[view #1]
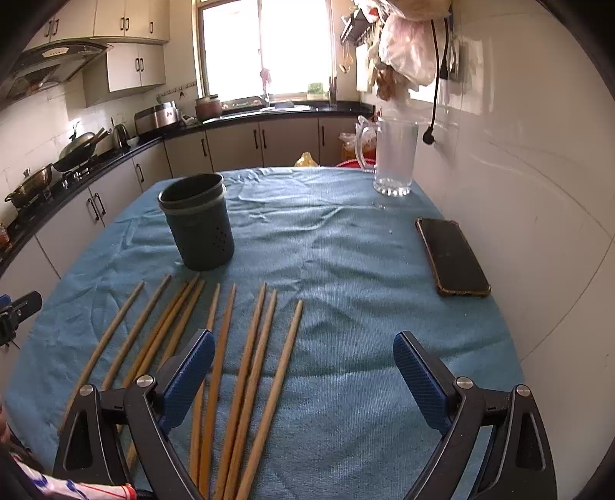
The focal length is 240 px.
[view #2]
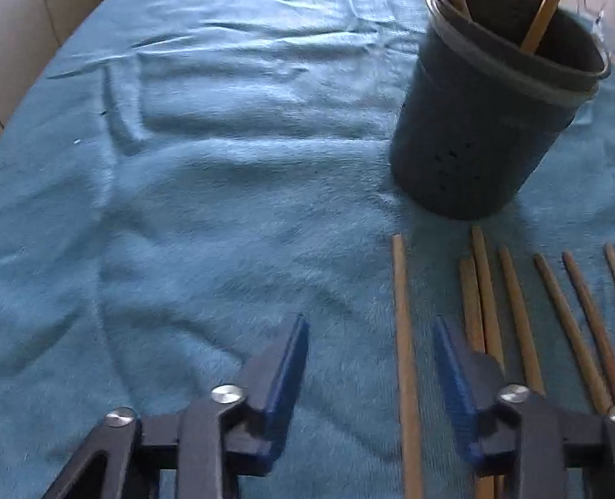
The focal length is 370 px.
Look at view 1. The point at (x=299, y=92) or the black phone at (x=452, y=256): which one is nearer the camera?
The black phone at (x=452, y=256).
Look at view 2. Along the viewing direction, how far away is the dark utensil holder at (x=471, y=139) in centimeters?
About 13.3cm.
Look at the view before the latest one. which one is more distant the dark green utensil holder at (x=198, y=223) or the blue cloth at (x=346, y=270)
The blue cloth.
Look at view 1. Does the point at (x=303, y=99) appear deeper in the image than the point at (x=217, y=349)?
Yes.
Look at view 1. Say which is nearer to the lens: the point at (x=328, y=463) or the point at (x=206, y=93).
The point at (x=328, y=463).
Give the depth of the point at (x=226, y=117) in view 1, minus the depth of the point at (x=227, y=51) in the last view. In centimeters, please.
112.0cm.
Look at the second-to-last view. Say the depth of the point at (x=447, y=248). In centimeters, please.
About 28.7cm.
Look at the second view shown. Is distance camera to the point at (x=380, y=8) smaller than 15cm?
No.
